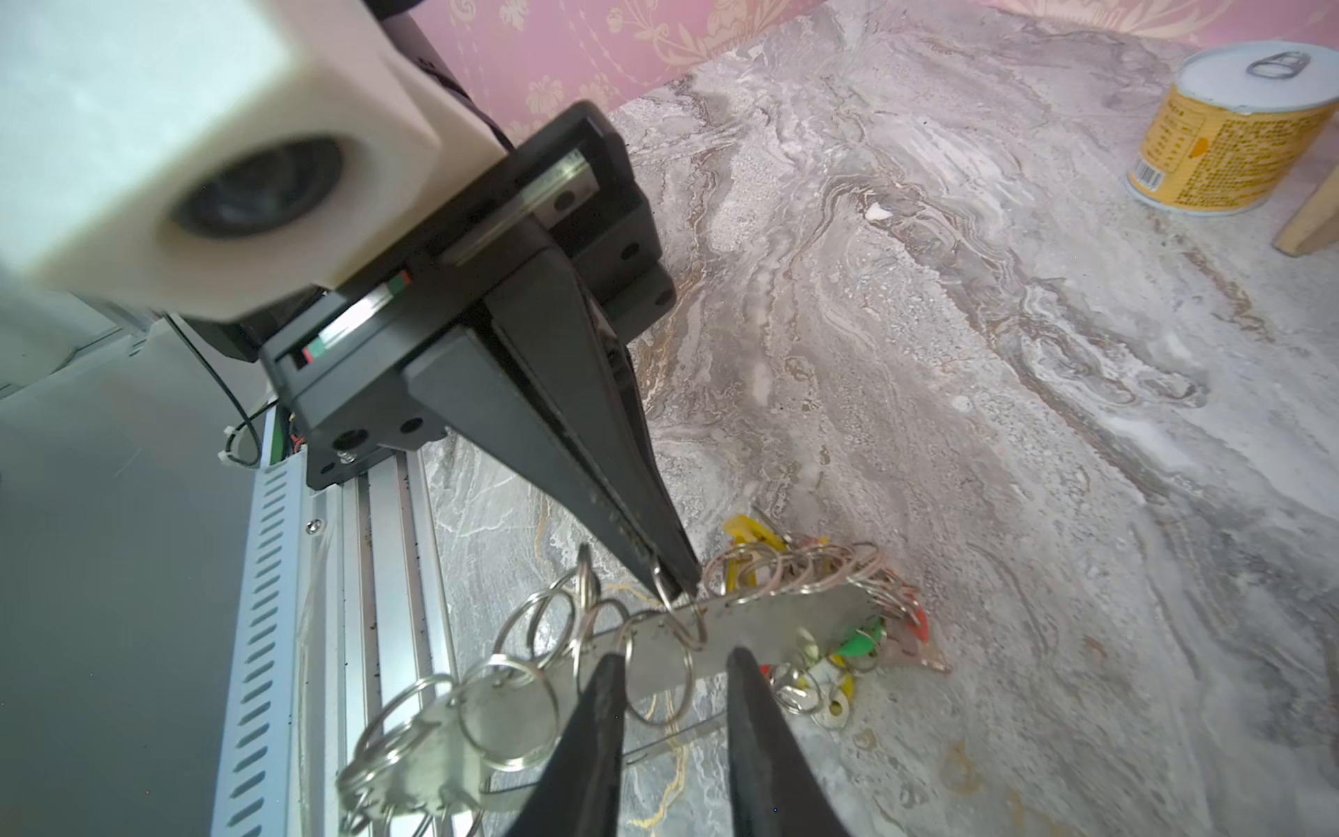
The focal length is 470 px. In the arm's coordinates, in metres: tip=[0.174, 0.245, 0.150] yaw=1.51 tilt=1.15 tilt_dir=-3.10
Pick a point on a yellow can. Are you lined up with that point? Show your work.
Yellow can: pixel (1224, 146)
Spot straight below the gripper: (739, 745)
Error right in the picture ~ 0.312 m
Error up in the picture ~ 0.259 m
Picture right, in the arm's axes = (cos(yaw), sin(yaw)) = (cos(1.51), sin(1.51)) = (0.061, 0.998)
Picture up, in the arm's axes = (-sin(yaw), cos(yaw)) = (-0.998, 0.061)
Move = error right * picture right + error up * picture up = 0.312 * (0.061, 0.998) + 0.259 * (-0.998, 0.061) = (-0.239, 0.327) m
Target = tip + move = (0.174, 0.245) + (-0.239, 0.327) = (-0.065, 0.572) m
Distance to move = sqrt((-0.239)**2 + 0.327**2) = 0.405 m
Lined up (within 0.02 m)? 0.405 >= 0.02, so no
